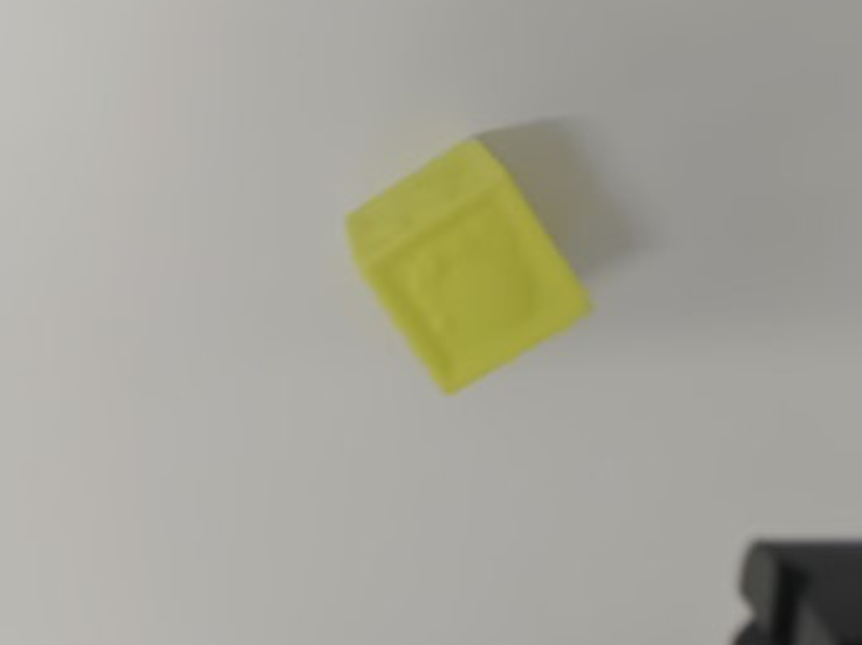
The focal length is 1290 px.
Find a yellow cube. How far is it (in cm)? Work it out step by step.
Location: (467, 276)
Endpoints: (406, 180), (520, 353)
Apparent span = √((520 − 406)² + (353 − 180)²) = 207 px
True span ≈ 6.8 cm
Distance from the camera = focal length × true span ÷ apparent span = 1290 × 6.8 ÷ 207 = 42.4 cm
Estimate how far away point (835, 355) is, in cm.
45.7
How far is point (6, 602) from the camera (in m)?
0.488
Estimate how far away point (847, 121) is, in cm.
43.5
